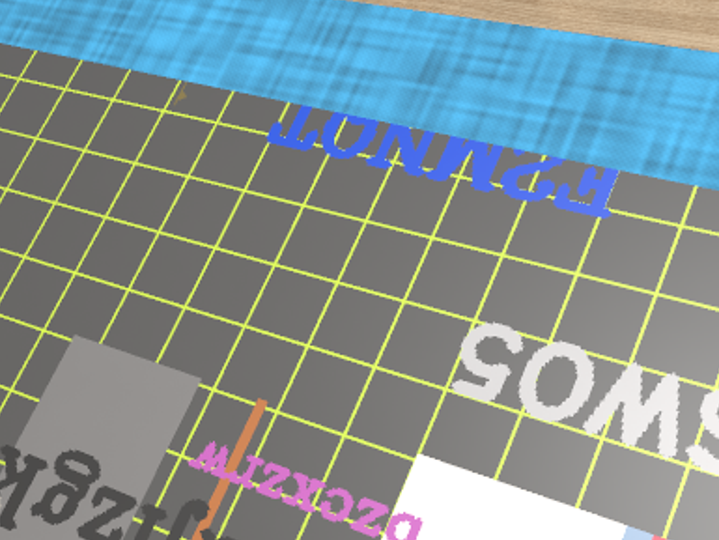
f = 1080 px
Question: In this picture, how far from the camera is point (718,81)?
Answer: Estimated at 35.1 cm.

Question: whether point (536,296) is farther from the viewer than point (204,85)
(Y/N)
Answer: N

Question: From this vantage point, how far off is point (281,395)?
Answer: About 33.2 cm from the camera.

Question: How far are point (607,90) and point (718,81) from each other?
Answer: Straight line: 3.3 cm.

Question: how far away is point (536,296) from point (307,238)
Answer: ~7.8 cm

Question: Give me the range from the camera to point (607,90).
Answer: Point (607,90) sits about 35.9 cm away.

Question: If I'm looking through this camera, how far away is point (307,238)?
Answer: 35.7 cm, roughly.

